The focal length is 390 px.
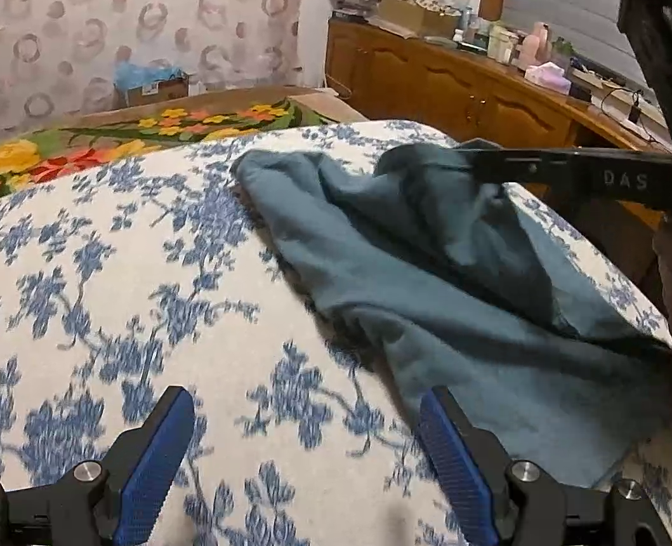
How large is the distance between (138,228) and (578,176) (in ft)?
0.86

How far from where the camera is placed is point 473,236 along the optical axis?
216 mm

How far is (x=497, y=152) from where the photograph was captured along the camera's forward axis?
0.615 feet

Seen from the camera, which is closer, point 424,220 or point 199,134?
point 424,220

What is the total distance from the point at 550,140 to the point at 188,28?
166.4 centimetres

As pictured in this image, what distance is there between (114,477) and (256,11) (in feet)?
6.99

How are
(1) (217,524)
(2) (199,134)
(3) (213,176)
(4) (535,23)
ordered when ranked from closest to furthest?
(1) (217,524) → (3) (213,176) → (2) (199,134) → (4) (535,23)

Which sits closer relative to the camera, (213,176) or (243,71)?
(213,176)

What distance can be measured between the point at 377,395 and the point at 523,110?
1.35 meters

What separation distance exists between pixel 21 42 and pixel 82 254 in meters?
1.86

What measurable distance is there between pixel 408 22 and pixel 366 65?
33.9 cm

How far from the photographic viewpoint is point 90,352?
0.17 meters

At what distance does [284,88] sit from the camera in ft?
4.63

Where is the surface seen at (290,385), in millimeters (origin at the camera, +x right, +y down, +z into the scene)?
(-21, 52, 175)

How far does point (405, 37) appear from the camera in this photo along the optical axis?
152.8 cm

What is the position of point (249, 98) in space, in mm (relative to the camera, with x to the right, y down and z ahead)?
(-293, -618, 1265)

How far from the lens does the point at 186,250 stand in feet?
0.77

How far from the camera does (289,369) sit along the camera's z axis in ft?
0.60

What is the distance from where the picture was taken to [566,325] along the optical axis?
0.21 m

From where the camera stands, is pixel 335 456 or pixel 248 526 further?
pixel 335 456

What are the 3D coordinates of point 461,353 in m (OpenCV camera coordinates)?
(0.064, 0.040, 0.190)

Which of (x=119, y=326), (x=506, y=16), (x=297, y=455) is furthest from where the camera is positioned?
(x=506, y=16)

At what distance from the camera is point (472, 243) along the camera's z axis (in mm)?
215
